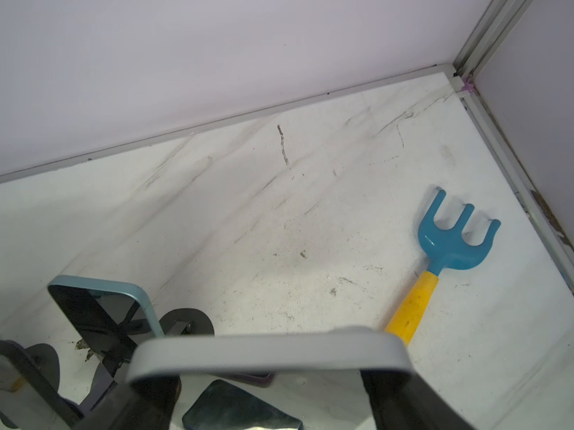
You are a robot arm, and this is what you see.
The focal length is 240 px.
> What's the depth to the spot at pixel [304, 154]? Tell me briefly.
36.8 cm from the camera.
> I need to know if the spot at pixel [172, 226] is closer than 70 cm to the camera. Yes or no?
yes
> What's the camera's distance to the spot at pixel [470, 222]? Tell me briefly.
32.7 cm from the camera.
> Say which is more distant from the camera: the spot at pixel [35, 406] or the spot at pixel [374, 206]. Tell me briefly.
The spot at pixel [374, 206] is the more distant one.
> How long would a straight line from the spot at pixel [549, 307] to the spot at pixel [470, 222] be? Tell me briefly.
It's about 11.0 cm.
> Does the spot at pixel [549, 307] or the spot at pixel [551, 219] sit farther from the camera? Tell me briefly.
The spot at pixel [551, 219], by depth.
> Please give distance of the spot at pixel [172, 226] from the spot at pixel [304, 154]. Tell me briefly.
It comes to 22.1 cm.
